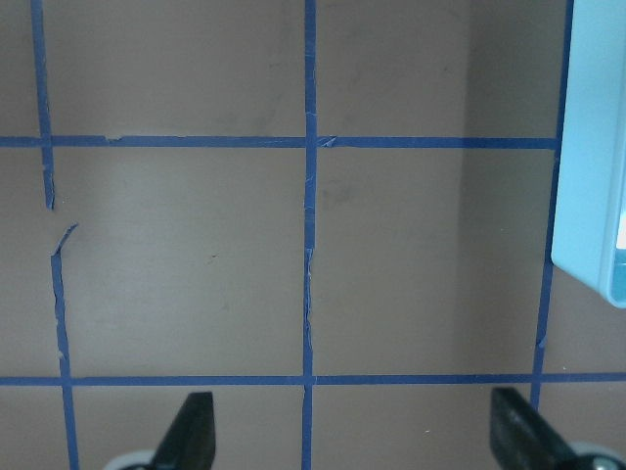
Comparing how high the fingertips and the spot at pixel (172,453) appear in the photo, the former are higher.
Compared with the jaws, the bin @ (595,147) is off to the right.
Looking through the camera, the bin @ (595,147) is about 0.37 m away.
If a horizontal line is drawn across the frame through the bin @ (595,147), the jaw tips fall below it.
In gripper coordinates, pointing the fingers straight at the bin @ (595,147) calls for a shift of 0.22 m right and 0.11 m up.
